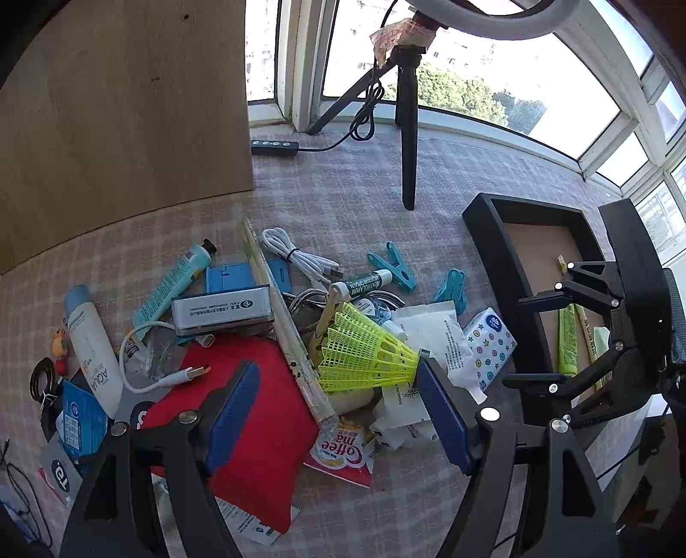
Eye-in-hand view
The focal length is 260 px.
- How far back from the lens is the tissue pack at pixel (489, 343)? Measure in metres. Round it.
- I'd estimate 0.22 m.
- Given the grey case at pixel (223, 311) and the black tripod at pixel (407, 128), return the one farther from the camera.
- The black tripod is more distant.
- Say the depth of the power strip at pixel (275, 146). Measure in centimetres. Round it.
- The camera is 28 cm from the power strip at pixel (275, 146).
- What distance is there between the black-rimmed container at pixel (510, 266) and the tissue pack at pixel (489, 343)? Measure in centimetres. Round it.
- Close to 9 cm.
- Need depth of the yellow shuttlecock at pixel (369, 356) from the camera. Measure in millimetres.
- About 152 mm.
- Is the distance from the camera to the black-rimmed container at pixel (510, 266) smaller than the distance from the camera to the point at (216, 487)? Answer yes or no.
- no
